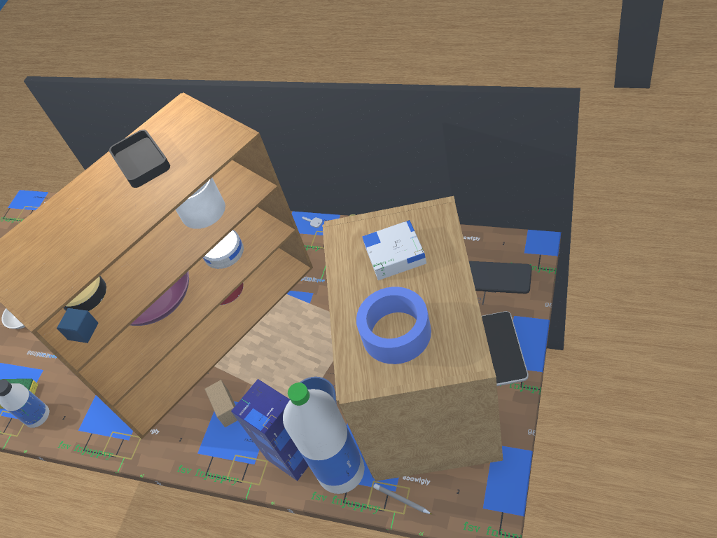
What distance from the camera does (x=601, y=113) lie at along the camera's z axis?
2.98 m

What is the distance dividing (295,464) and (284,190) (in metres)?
0.96

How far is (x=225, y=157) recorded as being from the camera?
1.29 m

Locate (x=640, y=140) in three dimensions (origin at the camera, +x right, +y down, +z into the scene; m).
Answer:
(1.094, -0.499, 2.854)

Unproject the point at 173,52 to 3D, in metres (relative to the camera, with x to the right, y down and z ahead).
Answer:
(-0.956, -1.123, 3.809)

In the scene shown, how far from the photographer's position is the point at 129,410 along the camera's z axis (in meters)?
1.49

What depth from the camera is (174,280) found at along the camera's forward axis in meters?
1.32

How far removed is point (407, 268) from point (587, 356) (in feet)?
4.51

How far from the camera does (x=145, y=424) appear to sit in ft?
4.80

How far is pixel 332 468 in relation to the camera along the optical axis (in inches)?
48.03

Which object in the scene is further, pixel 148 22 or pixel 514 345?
pixel 148 22

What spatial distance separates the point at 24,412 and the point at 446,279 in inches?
35.56

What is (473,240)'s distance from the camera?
1588 mm

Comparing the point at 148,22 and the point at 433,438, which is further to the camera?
the point at 148,22

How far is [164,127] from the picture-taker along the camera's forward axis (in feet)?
4.48

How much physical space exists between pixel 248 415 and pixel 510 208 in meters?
0.98

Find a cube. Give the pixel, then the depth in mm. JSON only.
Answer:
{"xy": [77, 325], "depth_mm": 1243}
